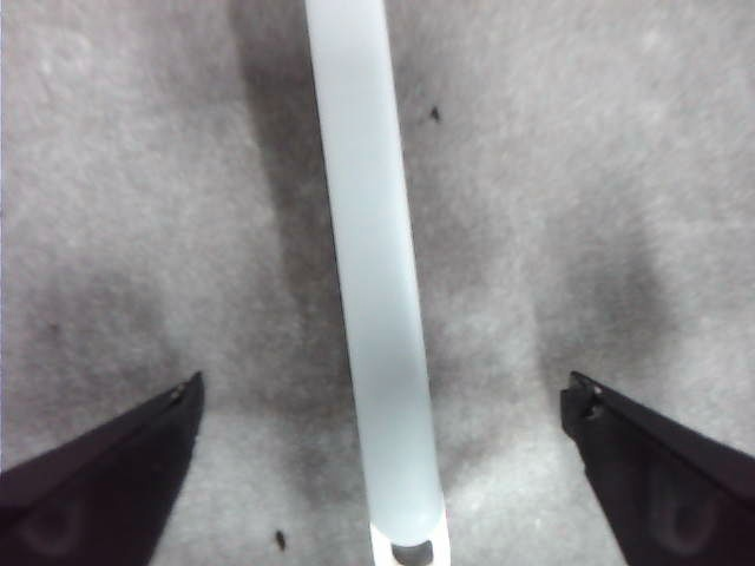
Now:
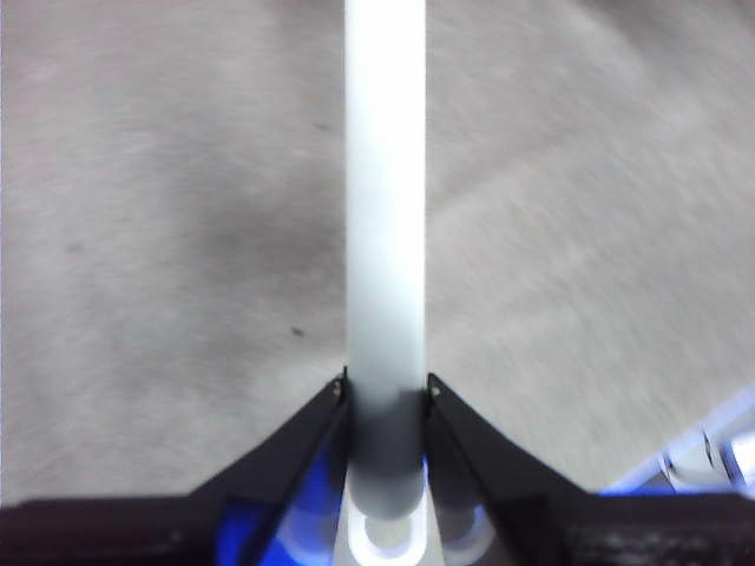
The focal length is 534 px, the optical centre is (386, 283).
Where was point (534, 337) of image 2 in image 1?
out of view
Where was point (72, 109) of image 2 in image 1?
out of view
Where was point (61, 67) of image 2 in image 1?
out of view
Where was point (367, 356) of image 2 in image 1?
moved
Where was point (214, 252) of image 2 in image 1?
[159, 329]
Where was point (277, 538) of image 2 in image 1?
on the gripper
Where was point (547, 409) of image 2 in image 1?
out of view
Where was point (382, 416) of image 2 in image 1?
moved
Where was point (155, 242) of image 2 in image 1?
[50, 276]
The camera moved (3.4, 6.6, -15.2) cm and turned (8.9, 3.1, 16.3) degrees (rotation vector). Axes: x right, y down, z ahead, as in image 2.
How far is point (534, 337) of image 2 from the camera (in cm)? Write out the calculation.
Same point in image 1: out of view, so can't triangulate
Depth by eye ≈ 28.7 cm
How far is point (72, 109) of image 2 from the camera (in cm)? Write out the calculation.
Same point in image 1: out of view, so can't triangulate
Depth by eye ≈ 30.0 cm
